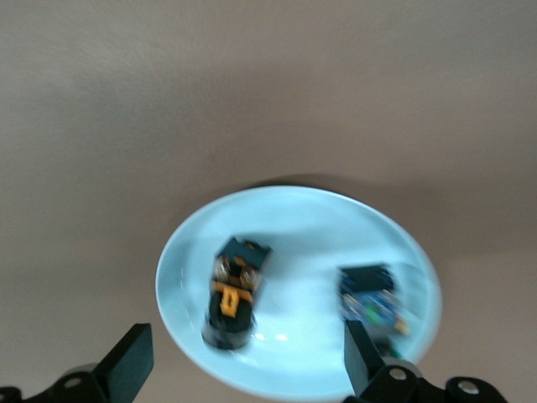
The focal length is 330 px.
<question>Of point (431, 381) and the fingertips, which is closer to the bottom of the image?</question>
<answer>Point (431, 381)</answer>
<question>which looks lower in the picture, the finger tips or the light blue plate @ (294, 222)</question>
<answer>The finger tips</answer>
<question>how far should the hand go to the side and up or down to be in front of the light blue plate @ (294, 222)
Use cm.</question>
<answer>2.5 cm to the right and 4.8 cm up</answer>
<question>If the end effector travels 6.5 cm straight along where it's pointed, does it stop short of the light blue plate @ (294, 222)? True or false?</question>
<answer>False</answer>
